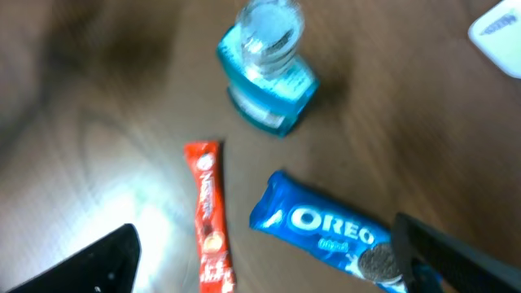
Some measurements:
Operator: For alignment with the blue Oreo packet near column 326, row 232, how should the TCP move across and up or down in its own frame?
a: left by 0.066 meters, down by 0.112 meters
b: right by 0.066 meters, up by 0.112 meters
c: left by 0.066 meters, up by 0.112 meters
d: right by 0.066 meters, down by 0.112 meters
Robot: d
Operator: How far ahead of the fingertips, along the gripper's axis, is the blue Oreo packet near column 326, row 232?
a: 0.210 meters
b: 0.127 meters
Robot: b
